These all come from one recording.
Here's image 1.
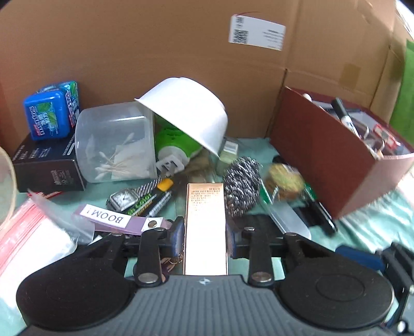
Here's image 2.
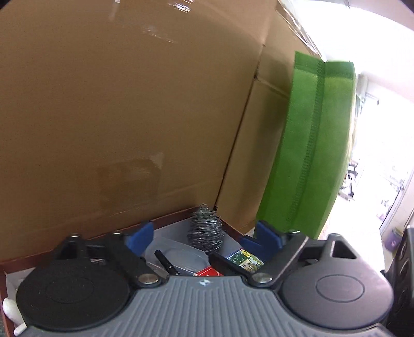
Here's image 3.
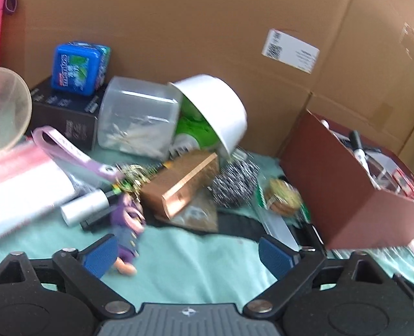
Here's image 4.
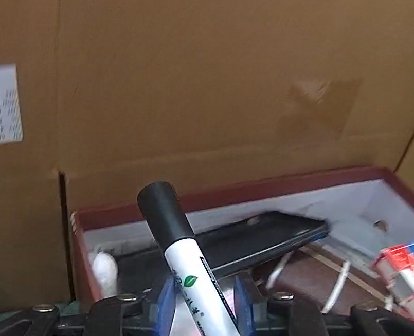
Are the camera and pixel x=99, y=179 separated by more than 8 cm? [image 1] yes
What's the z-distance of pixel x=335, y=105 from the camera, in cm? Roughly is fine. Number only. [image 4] 27
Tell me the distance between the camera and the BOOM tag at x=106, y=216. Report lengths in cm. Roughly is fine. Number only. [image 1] 15
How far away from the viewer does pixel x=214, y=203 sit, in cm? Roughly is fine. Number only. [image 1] 13
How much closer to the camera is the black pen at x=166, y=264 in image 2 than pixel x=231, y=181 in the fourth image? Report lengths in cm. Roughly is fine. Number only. 8
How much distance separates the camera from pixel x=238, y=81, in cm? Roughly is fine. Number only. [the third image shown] 32
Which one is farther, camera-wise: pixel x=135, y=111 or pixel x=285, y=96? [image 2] pixel x=285, y=96
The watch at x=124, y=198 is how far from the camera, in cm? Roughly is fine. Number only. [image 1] 19
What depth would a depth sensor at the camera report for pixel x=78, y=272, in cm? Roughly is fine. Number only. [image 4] 23
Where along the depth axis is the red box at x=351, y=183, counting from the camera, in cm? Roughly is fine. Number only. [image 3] 25
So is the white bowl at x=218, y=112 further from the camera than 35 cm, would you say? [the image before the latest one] no
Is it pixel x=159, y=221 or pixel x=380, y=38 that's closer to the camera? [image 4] pixel x=159, y=221
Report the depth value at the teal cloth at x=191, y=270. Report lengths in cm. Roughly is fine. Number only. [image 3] 19
